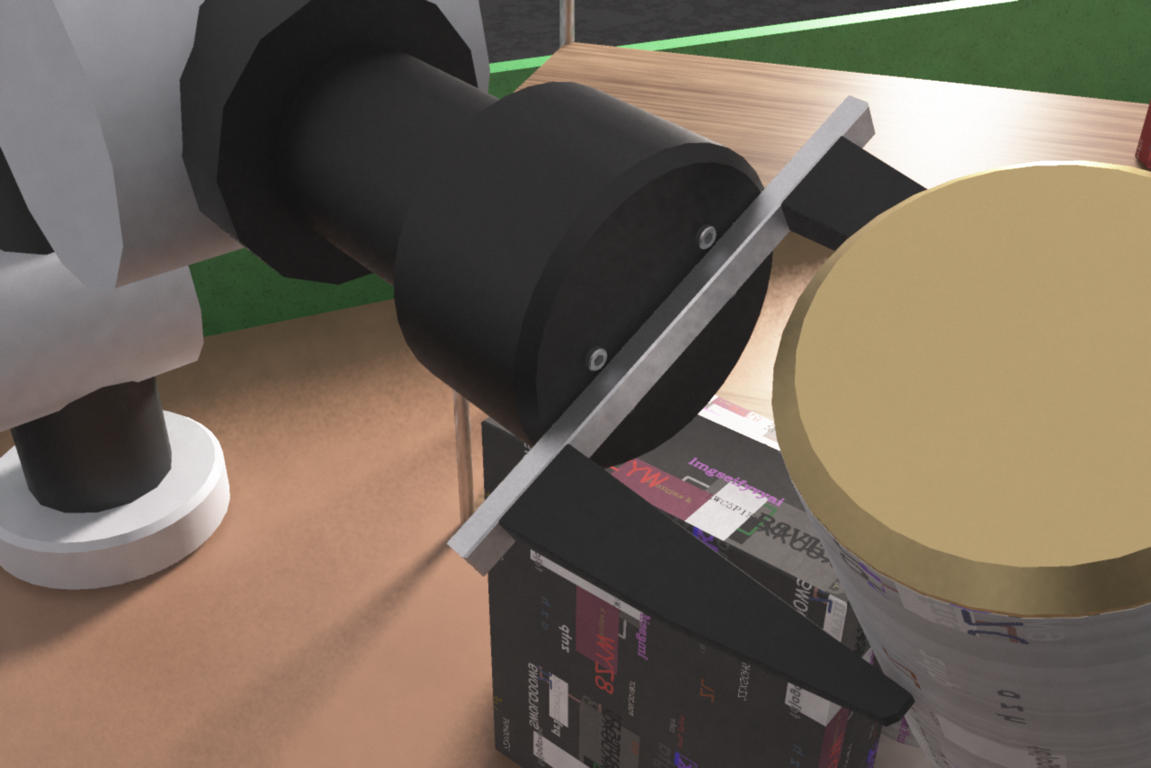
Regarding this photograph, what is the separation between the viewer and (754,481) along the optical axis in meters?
0.449

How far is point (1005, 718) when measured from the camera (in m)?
0.170

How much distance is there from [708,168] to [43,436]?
0.528 meters

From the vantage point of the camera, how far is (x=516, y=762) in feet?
1.906

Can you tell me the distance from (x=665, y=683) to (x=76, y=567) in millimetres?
366

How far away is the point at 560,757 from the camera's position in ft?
1.813

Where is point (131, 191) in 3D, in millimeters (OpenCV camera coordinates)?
(-111, -48, 301)

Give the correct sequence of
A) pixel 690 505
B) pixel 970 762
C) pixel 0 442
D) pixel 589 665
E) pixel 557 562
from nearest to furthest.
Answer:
pixel 970 762 < pixel 557 562 < pixel 690 505 < pixel 589 665 < pixel 0 442

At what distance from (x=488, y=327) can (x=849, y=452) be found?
99mm

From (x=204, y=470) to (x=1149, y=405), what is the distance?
648mm

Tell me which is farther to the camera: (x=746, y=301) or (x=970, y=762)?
(x=746, y=301)

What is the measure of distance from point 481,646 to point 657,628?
0.205 m

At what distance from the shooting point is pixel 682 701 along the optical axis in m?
0.475

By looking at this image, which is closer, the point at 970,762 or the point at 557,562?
the point at 970,762

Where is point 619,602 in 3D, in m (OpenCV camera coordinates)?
(0.017, 0.086, 0.474)

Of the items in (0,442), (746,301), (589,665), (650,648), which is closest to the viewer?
(746,301)

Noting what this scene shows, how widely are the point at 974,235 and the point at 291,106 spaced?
0.617ft

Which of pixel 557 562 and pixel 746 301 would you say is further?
pixel 746 301

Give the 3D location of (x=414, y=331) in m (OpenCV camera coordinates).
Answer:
(-0.034, -0.011, 0.254)

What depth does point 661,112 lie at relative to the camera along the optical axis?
651mm

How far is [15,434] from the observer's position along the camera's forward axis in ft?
2.197

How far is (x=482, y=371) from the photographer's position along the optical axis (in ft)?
0.782

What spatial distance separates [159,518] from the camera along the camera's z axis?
680 millimetres
